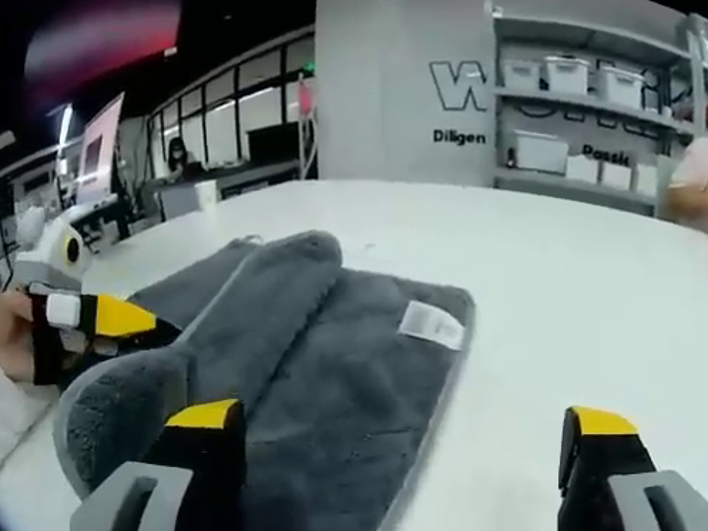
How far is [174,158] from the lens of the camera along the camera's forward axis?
2716 mm

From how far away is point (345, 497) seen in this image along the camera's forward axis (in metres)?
0.114

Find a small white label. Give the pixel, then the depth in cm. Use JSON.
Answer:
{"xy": [430, 325], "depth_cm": 23.0}

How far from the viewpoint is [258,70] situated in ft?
11.602

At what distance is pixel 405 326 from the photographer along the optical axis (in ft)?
0.773

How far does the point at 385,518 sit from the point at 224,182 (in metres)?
2.497

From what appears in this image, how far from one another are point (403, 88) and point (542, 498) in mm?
2816

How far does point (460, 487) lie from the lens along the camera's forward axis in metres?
0.113

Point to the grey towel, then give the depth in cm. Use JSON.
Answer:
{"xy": [335, 373], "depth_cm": 19.7}

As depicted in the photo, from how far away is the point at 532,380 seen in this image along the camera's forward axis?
0.170 m

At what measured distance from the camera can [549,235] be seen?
0.437m

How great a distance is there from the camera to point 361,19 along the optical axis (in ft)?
7.030

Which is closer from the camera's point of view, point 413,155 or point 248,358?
point 248,358

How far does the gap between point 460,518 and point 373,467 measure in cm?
5.2

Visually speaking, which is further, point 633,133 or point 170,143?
point 170,143

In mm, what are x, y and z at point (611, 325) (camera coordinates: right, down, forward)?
(240, 56, 204)

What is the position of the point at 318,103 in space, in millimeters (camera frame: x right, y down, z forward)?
(-388, -1573, 2631)

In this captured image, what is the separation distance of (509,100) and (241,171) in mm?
2304
